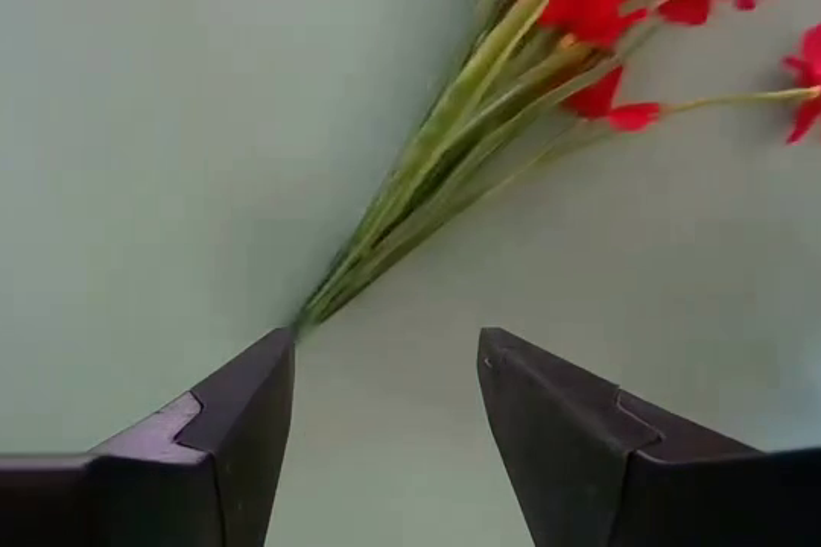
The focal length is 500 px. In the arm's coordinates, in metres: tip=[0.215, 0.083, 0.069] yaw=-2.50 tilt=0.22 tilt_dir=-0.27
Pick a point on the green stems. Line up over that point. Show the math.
Green stems: pixel (400, 228)
Where the gripper would land: (408, 281)
Gap right in the picture ≈ -0.002 m
Gap up in the picture ≈ 0.020 m
Picture right, in the arm's axes = (cos(yaw), sin(yaw)) = (cos(-2.50), sin(-2.50)) = (-0.801, -0.598)
Picture up, in the arm's axes = (-sin(yaw), cos(yaw)) = (0.598, -0.801)
Move = gap right × picture right + gap up × picture up = -0.002 × (-0.801, -0.598) + 0.020 × (0.598, -0.801) = (0.014, -0.015) m
New position = tip + move = (0.215, 0.083) + (0.014, -0.015) = (0.229, 0.068) m
Distance to move = √(0.014² + (-0.015)²) = 0.021 m
Already lined up (within 0.02 m)? 0.021 ≥ 0.02, so no
